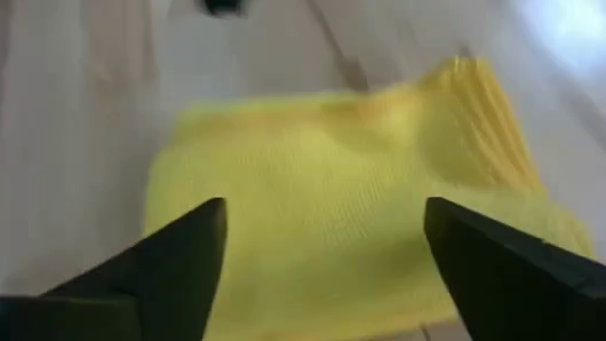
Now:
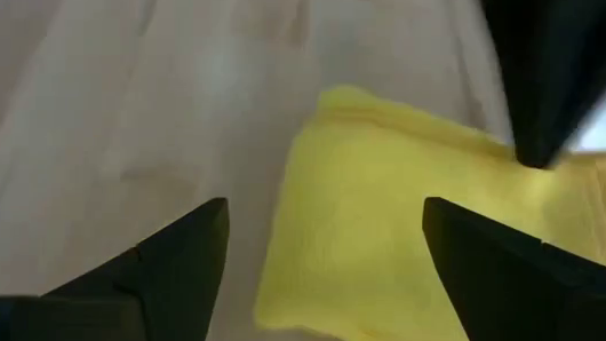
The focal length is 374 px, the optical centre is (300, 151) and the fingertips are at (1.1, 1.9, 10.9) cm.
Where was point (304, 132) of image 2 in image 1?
[160, 156]
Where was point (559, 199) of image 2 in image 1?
[428, 126]
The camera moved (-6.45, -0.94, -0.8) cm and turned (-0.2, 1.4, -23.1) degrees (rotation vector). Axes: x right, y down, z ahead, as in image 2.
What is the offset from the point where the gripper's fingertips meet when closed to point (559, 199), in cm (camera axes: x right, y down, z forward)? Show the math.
In image 1: (428, 126)
Lens distortion: small
With the camera's turn undone = (428, 126) rotated by (0.2, -1.4, 23.1) degrees = (418, 175)
Disparity in x = 418 - 559 = -141 px
Pixels from centre = 418 - 300 = 118 px
Depth = (focal length * move right - pixels from centre * move ahead) / disparity = (374 * (-6.45) - 118 * (-0.8)) / (-141) = (-2412.3 - (-94.4)) / (-141) = -2317.9 / (-141) = 16.4 cm
Right of the camera ~ 11.5 cm
Down from the camera ~ 2.2 cm
Offset = (right, down, depth) - fingertips = (11.5, 2.2, 16.4) - (1.1, 1.9, 10.9) = (10.4, 0.3, 5.5) cm
Between the fingers? no
